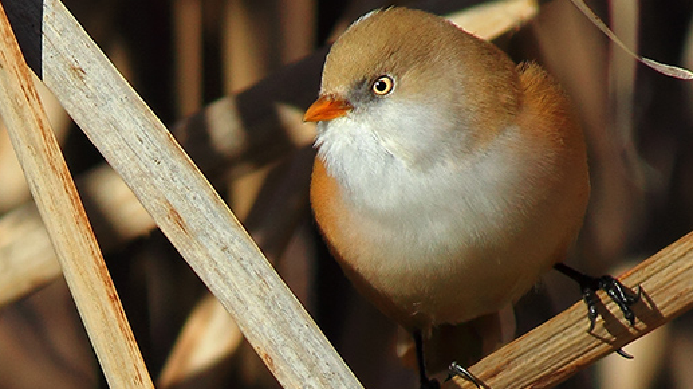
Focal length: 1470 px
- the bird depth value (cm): 24.9
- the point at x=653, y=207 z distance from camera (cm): 33.0
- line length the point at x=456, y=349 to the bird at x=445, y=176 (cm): 6.5
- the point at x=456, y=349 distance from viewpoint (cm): 30.4
